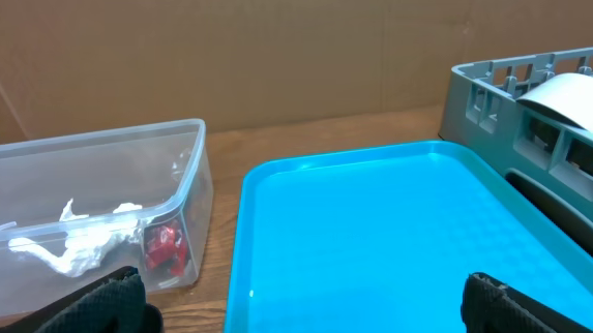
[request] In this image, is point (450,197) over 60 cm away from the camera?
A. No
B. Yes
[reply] A
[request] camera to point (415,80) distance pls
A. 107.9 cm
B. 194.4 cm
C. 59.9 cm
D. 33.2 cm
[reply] C
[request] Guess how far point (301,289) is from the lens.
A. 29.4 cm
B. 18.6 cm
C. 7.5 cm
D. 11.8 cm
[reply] A
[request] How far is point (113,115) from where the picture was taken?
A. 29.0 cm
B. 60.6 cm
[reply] B
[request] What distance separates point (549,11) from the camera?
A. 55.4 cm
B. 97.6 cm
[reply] A
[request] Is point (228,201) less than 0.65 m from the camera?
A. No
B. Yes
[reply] B
